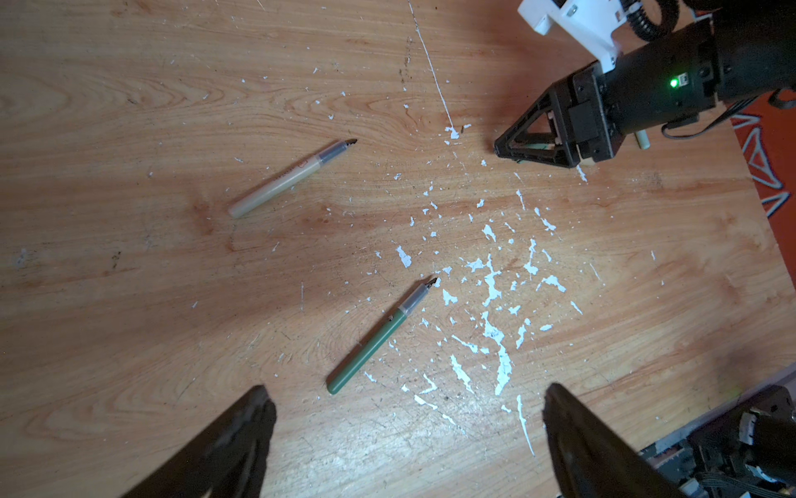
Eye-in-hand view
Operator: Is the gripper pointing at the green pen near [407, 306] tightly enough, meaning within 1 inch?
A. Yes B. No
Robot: B. No
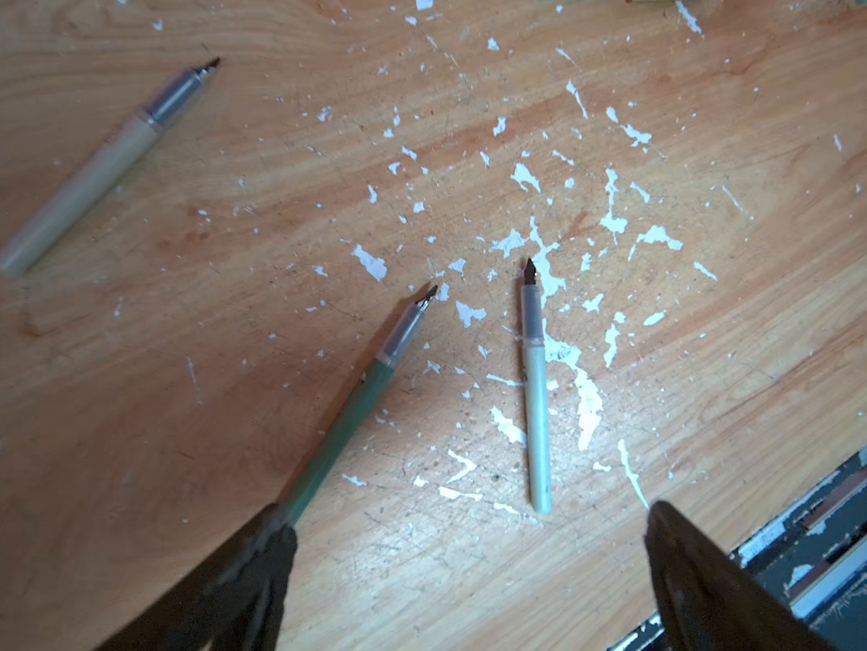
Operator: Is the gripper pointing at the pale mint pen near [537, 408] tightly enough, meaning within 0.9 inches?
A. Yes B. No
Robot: B. No
